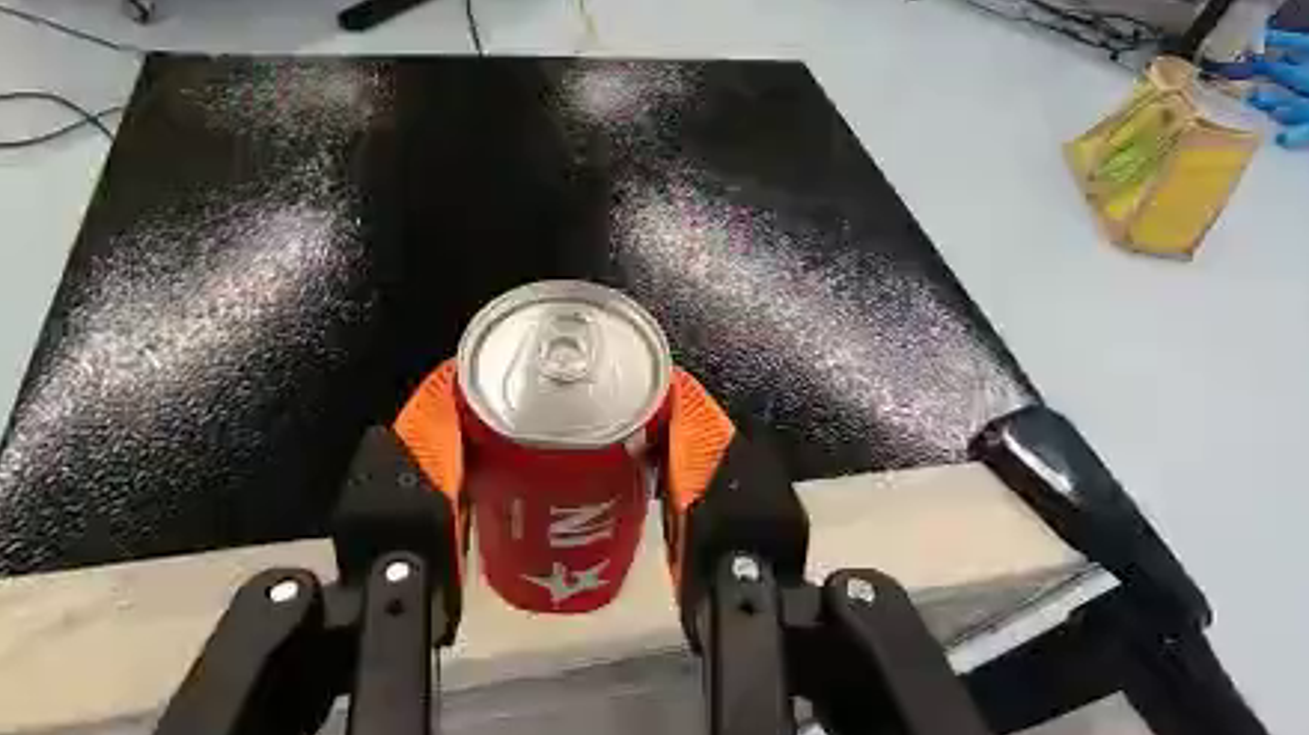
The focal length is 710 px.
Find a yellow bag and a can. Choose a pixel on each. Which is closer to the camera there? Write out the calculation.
Yellow bag: at (1155, 165), depth ~ 172.3 cm
Can: at (560, 358), depth ~ 18.8 cm
Comparison: 18.8 < 172.3
Answer: can
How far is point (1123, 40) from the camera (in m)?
2.606
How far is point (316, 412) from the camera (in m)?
0.301
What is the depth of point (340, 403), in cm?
30.5
